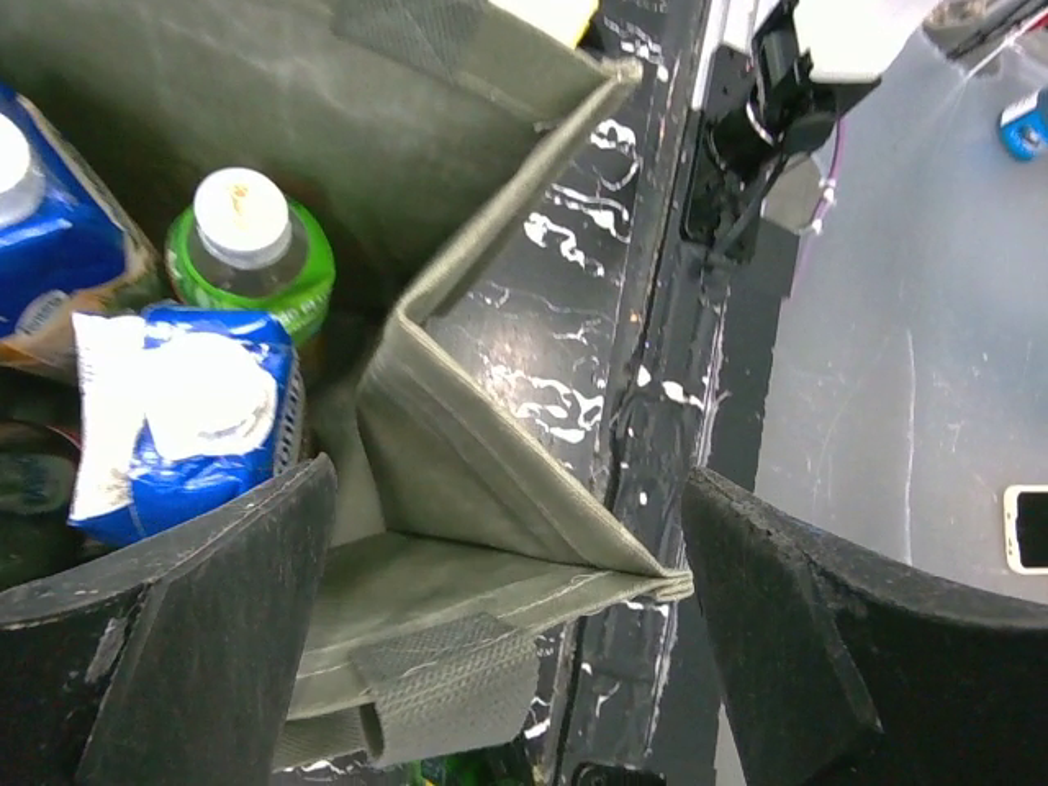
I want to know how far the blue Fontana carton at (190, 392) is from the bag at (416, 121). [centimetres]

11.5 cm

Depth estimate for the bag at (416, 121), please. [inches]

8.6 in

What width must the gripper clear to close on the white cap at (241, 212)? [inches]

1.2 in

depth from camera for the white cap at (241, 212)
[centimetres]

21.8 cm

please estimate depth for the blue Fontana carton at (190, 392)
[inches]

7.1 in

